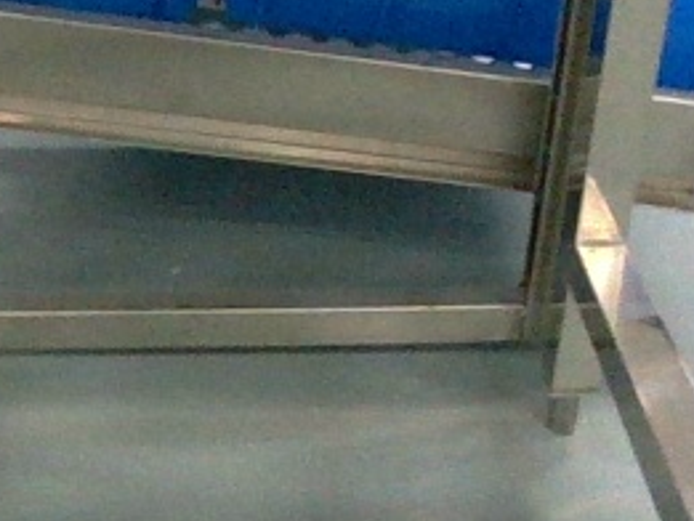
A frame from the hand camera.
Operator: How far off is the spot at 594,118 from whoever took this picture?
A. 1.23 m
B. 0.74 m
C. 0.44 m
D. 0.26 m
Robot: B
Operator: Given 0.4 m, is the spot at 599,208 nearer the camera than that?
A. Yes
B. No
Robot: B
Operator: What's the distance between the spot at 400,110 and the spot at 594,118?
A. 0.11 m
B. 0.06 m
C. 0.19 m
Robot: C
Operator: Is the spot at 618,322 further back in the scene than the spot at 400,110?
A. No
B. Yes
Robot: A
Operator: Give me the range from the camera to the spot at 113,22.
A. 2.15 m
B. 1.32 m
C. 0.81 m
D. 0.50 m
Robot: C
Operator: How far would I have to move to get from the spot at 599,208 to the spot at 618,322 in a straight line?
A. 0.09 m
B. 0.05 m
Robot: A
Operator: Range to the spot at 389,514?
A. 3.42 m
B. 1.69 m
C. 6.89 m
D. 0.84 m
Robot: D
